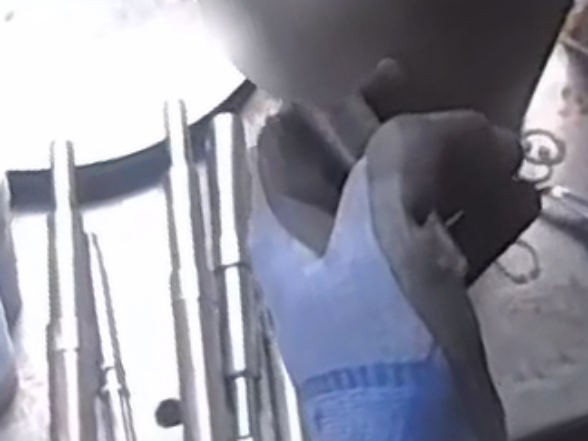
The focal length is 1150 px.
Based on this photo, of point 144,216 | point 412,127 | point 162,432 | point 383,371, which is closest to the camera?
point 383,371

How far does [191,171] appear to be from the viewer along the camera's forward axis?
1.796 ft

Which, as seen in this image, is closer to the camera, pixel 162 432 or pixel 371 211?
pixel 371 211

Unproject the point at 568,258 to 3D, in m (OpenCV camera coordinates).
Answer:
(0.134, 0.019, 0.576)

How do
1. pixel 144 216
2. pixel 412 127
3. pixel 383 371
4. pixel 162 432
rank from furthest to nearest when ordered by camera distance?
pixel 144 216
pixel 162 432
pixel 412 127
pixel 383 371

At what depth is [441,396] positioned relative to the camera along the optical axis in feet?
1.103

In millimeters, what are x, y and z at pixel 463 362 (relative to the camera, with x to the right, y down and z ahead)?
(50, 42, 341)

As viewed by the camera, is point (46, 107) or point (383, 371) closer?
point (383, 371)

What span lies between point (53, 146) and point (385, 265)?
25.2cm

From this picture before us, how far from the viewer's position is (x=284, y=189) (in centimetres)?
38.5

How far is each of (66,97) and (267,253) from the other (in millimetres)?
239

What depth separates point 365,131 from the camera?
0.386 meters

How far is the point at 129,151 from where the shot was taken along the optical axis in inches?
21.94

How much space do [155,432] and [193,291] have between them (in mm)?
66

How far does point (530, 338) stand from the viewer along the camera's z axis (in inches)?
21.30

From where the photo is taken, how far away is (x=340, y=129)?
387mm

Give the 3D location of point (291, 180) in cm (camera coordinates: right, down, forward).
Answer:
(-0.1, -1.3, 38.6)

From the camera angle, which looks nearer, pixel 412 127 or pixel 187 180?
pixel 412 127

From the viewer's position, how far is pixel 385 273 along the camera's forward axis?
13.27 inches

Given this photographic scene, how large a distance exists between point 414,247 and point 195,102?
0.845ft

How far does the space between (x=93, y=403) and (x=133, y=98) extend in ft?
0.533

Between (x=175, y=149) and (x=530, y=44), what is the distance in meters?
0.172

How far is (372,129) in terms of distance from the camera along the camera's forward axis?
386 millimetres
